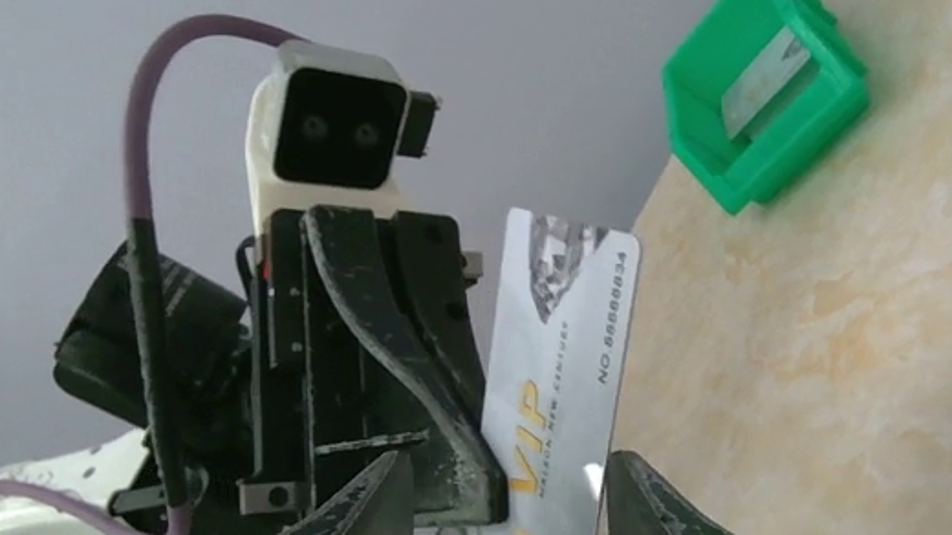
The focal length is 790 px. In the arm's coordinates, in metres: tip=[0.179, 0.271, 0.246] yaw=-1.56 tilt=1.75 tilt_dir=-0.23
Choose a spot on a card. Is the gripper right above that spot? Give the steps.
Card: at (562, 409)
Going straight down, the gripper lands at: (577, 503)
Error right in the image: about 0.008 m
Error up in the image: about 0.015 m
Image right, in the arm's axes = (cos(yaw), sin(yaw)) = (cos(-1.56), sin(-1.56)) = (0.011, -1.000)
Image up, in the arm's axes = (-sin(yaw), cos(yaw)) = (1.000, 0.011)
Move = error right * image right + error up * image up = 0.008 * (0.011, -1.000) + 0.015 * (1.000, 0.011) = (0.015, -0.008) m
Goal = tip + move = (0.179, 0.271) + (0.015, -0.008) = (0.194, 0.263) m
Distance to move = sqrt(0.015^2 + (-0.008)^2) = 0.017 m
Lined up (within 0.02 m)? 0.017 < 0.02, so yes
